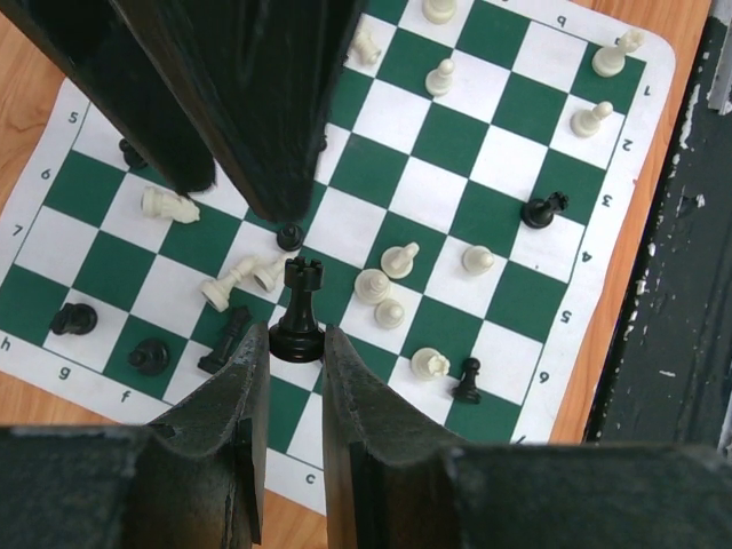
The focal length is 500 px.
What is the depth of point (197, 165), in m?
0.146
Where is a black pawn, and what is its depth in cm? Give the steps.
Position in the image: (77, 319)
Edges: (53, 319), (96, 319)
Size in the image = 96 − 53 = 43 px
Physical size ≈ 2.2 cm
Distance from the camera = focal length × physical size / size in the image = 500 × 2.2 / 43 = 25.6 cm
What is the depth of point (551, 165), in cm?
28.9
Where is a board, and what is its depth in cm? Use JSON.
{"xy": [434, 166], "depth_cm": 28.9}
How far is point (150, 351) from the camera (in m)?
0.264
